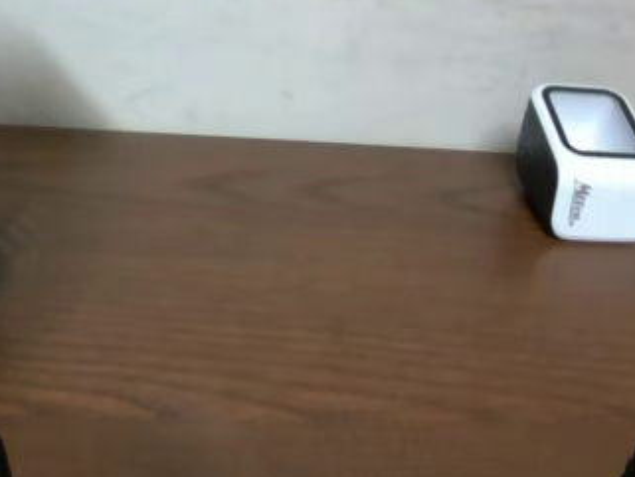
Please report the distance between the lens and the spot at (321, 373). about 348 mm
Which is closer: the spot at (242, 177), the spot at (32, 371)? the spot at (32, 371)
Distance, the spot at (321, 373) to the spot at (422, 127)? about 320 mm
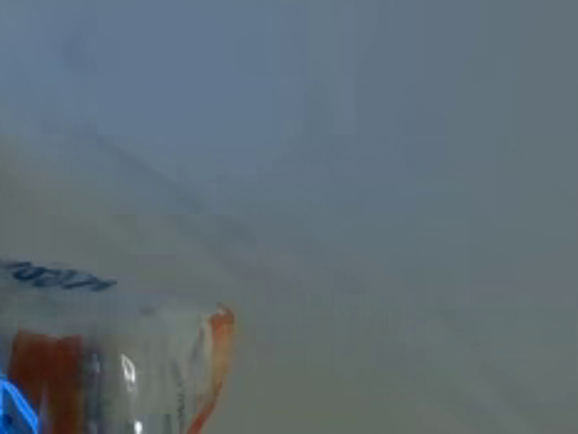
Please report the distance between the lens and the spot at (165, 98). about 193 mm
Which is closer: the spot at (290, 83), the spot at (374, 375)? the spot at (290, 83)
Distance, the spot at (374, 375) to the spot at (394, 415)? about 17 mm
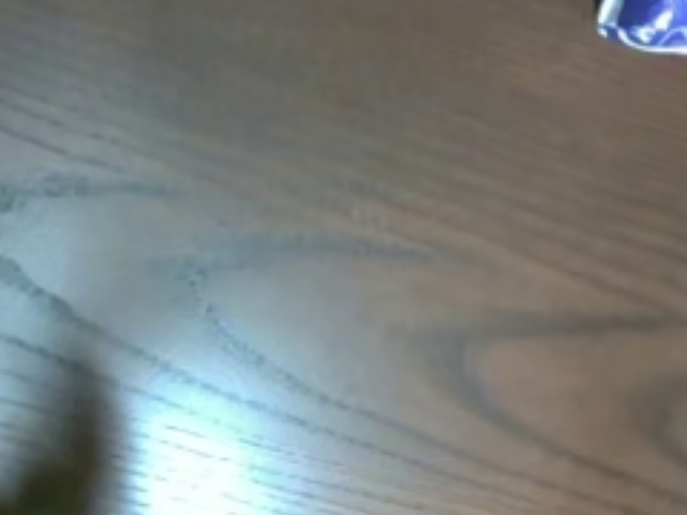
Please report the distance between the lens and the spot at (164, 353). about 374 mm
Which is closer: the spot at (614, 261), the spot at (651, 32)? the spot at (651, 32)
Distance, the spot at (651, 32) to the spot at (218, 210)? about 169 mm
